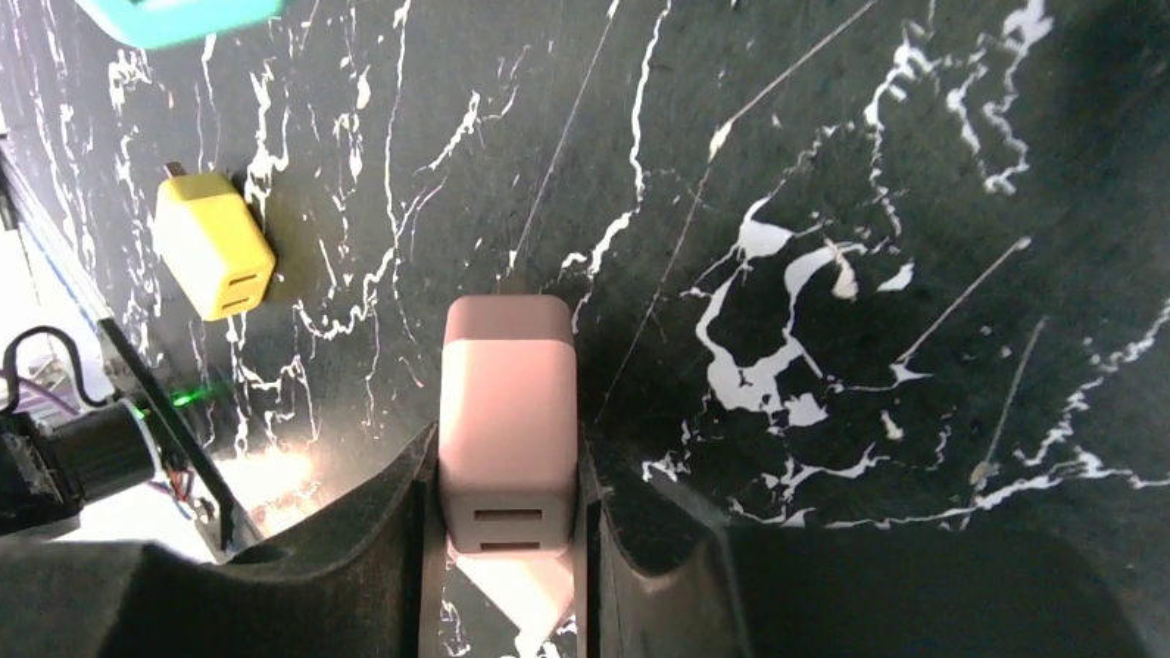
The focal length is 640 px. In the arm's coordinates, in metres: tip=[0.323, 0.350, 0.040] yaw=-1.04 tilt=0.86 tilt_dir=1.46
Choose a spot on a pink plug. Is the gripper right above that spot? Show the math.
Pink plug: at (508, 427)
Going straight down, the gripper lands at: (575, 402)
Offset right in the image ≈ 0.017 m, after correcting for the viewing angle (in raw pixels, the point is left of the landing spot)
Offset up in the image ≈ 0.015 m, after correcting for the viewing angle (in raw pixels, the point is below the landing spot)
Image right, in the arm's axes = (cos(yaw), sin(yaw)) = (cos(-1.04), sin(-1.04)) = (0.506, -0.862)
Image up, in the arm's axes = (-sin(yaw), cos(yaw)) = (0.862, 0.506)
Move = offset right * image right + offset up * image up = 0.017 * (0.506, -0.862) + 0.015 * (0.862, 0.506) = (0.022, -0.007) m
Goal = tip + move = (0.323, 0.350) + (0.022, -0.007) = (0.345, 0.343) m
Distance to move = sqrt(0.022^2 + (-0.007)^2) = 0.023 m
Lined up (within 0.02 m)? 0.023 >= 0.02, so no
